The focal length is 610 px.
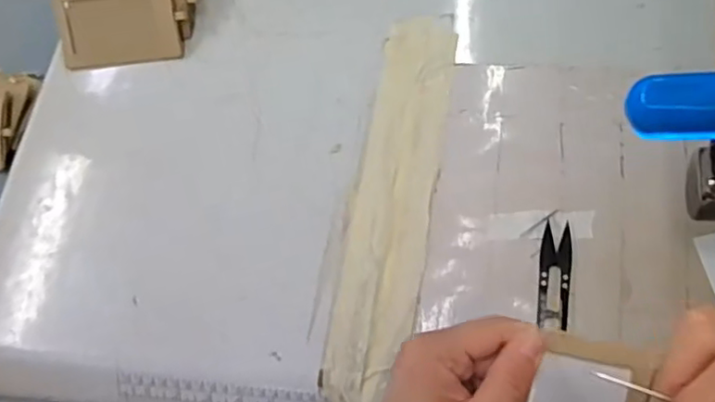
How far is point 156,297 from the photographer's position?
1.713ft

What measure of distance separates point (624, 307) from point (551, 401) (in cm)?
18.5

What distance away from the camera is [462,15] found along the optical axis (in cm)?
58.0

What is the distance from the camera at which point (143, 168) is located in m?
0.562

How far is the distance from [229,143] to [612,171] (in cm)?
33.2

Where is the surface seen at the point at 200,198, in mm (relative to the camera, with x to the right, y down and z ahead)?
(-129, -1, 547)

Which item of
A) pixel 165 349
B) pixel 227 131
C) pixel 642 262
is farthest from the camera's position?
pixel 227 131

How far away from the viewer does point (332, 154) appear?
548mm

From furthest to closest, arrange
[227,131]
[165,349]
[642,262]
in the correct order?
[227,131]
[165,349]
[642,262]

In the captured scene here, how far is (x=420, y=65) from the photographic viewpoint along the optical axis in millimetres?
569

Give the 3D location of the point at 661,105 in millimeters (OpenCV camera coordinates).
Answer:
(106, -34, 202)

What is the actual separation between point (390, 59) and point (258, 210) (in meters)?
0.183

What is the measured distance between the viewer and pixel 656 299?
44.8 cm

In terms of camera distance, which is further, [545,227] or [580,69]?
[580,69]

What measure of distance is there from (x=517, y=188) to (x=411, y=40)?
17.7 cm

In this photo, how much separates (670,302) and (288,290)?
0.998 ft

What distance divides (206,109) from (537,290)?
1.091 ft

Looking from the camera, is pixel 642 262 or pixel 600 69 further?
pixel 600 69

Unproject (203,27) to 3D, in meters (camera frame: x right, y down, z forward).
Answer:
(-0.142, -0.163, 0.623)

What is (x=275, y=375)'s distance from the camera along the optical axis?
1.596ft

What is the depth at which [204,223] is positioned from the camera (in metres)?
0.537

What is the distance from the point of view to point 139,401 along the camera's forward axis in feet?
1.669
